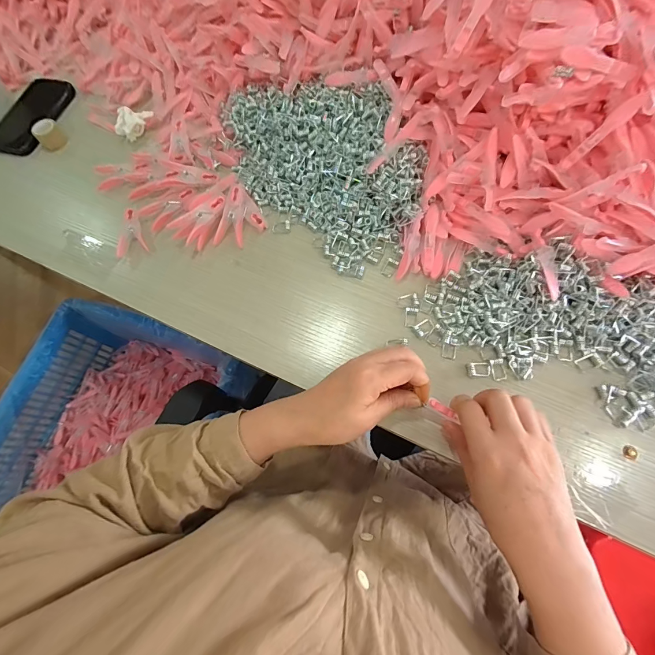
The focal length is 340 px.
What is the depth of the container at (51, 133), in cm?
50.5
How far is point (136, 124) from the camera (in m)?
0.486
